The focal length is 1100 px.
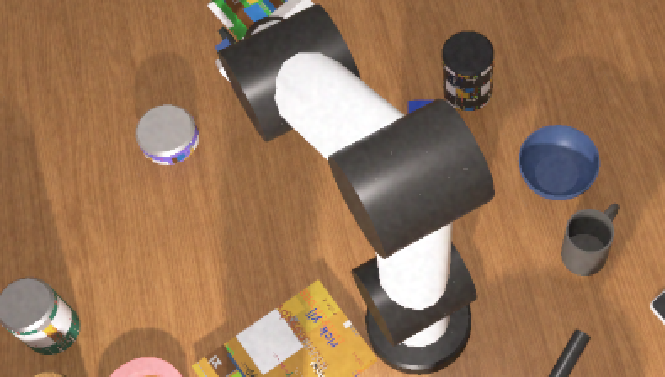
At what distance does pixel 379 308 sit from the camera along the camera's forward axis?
1.29 m

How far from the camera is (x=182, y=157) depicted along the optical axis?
162.9 centimetres

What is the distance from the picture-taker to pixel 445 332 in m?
1.45

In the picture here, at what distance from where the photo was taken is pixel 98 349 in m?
1.53

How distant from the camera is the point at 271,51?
3.798 feet

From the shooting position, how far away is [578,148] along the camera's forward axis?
155.8 cm
